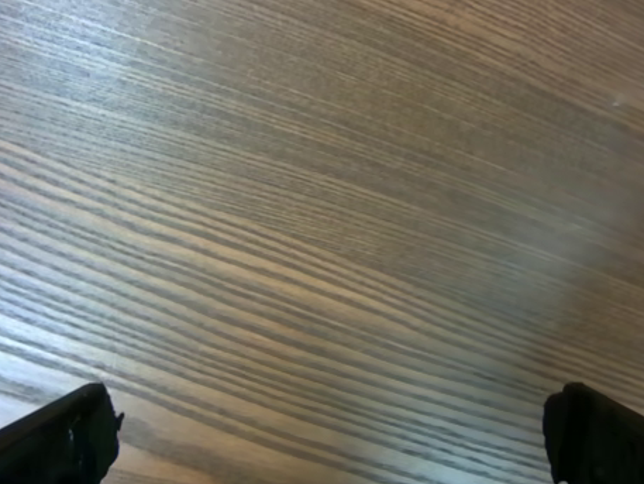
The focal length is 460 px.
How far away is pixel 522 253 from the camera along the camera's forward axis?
25.0 centimetres

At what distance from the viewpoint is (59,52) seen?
215mm

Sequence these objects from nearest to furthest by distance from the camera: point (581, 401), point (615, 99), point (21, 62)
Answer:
point (581, 401) → point (21, 62) → point (615, 99)

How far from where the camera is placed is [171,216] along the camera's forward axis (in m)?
0.231

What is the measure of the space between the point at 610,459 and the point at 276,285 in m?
0.181

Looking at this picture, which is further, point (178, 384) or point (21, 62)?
point (178, 384)

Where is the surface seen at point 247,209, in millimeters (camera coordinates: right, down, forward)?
(-38, -16, 233)

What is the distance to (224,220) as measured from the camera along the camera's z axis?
233 mm

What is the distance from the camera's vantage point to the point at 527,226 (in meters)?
0.248

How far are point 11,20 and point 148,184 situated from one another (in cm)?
9.2

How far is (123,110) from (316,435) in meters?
0.198

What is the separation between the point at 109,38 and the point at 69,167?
0.063 metres

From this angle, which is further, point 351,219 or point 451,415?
point 451,415

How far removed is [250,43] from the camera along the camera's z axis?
221 millimetres

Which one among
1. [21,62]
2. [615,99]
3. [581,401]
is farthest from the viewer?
[615,99]

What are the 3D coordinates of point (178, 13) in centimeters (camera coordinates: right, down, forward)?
(-6.7, -10.7, 21.6)

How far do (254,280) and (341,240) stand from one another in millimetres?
50

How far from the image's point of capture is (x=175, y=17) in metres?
0.216

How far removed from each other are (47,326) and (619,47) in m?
0.331

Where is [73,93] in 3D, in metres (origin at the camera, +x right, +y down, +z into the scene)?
(-0.116, -0.069, 0.218)

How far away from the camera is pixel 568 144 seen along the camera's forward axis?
0.794 ft

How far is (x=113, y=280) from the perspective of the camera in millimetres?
234

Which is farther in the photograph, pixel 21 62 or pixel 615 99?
pixel 615 99
